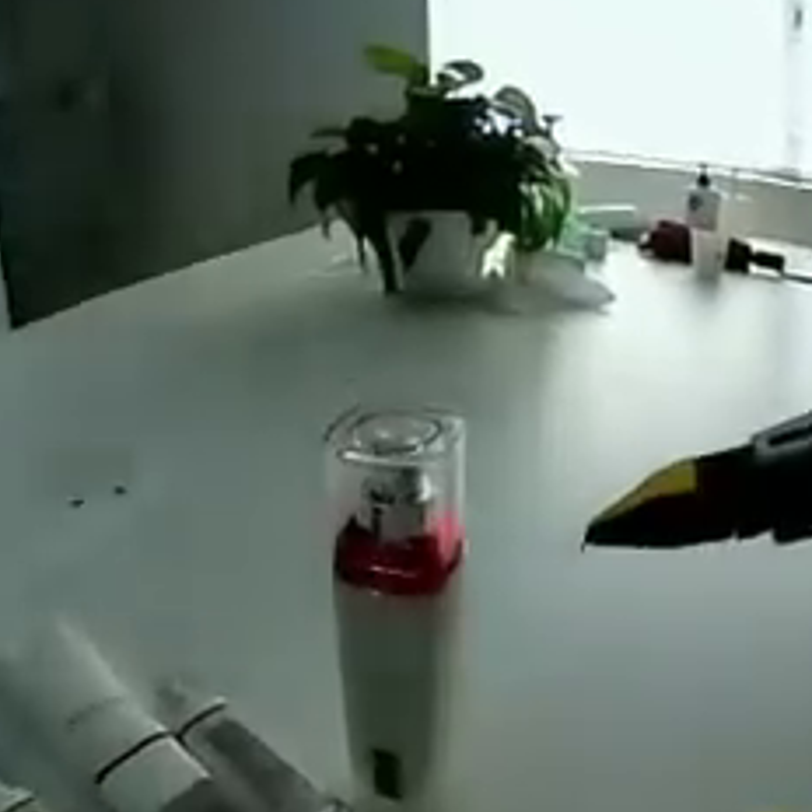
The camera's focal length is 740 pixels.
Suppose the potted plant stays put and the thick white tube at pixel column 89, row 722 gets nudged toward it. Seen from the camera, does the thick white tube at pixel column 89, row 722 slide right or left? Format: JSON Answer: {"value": "right"}
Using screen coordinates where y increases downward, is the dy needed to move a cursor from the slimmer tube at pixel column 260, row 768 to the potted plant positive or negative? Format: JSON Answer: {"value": "negative"}
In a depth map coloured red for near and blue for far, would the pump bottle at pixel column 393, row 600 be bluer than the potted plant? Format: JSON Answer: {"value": "no"}
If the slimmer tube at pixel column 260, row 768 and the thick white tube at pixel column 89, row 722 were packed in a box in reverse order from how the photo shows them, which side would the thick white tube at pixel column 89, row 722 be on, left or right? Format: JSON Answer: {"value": "right"}
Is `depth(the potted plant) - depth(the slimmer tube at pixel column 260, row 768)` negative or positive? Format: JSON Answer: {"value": "positive"}
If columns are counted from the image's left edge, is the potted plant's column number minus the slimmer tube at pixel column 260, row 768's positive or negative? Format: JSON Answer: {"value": "positive"}
